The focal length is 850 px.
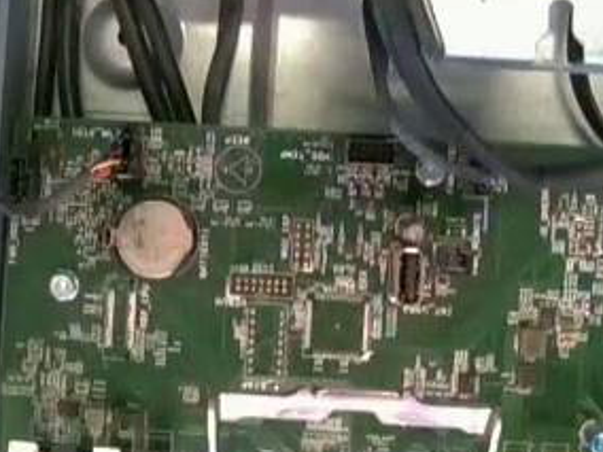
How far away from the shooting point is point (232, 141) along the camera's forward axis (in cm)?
22.1

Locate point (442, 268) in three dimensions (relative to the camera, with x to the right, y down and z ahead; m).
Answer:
(0.037, 0.011, 0.222)

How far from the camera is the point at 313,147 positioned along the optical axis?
0.727 feet

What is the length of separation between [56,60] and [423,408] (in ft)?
0.451

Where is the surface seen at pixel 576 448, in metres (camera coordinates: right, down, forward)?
(0.072, 0.058, 0.225)

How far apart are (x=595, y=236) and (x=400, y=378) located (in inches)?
2.50

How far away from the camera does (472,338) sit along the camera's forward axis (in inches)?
8.83

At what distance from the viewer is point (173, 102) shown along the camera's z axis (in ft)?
0.760

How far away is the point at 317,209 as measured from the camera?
0.729 feet

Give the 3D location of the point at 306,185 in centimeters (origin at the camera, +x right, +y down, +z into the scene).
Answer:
(0.1, -1.1, 22.2)

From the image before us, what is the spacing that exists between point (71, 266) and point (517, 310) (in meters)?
0.118

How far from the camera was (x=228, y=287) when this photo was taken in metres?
0.223

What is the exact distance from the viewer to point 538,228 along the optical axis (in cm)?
22.3

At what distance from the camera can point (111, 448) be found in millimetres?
206

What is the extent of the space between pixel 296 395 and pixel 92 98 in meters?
0.099

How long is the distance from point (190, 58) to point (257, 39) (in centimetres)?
2.0

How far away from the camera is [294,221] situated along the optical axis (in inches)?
8.75
